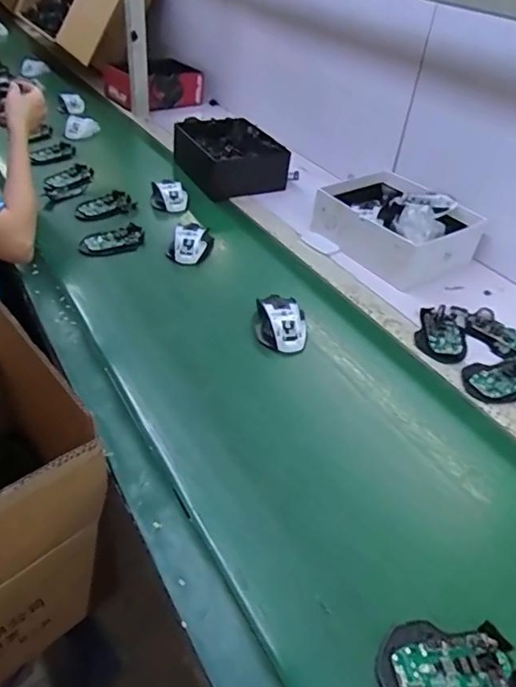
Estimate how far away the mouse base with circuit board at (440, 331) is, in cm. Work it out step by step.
Opposite edges: (441, 304), (441, 363)
Real size: about 8.7 cm
Size in pixels = 363 - 304 = 59 px
Focal length: about 520 px
Distance = focal length * real size / size in pixels = 520 * 8.7 / 59 = 76.7 cm
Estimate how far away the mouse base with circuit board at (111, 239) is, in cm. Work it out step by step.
Opposite edges: (79, 251), (144, 232)
Real size: about 12.3 cm
Size in pixels = sqrt((144 - 79)^2 + (251 - 232)^2) = 68 px
Distance = focal length * real size / size in pixels = 520 * 12.3 / 68 = 94.1 cm
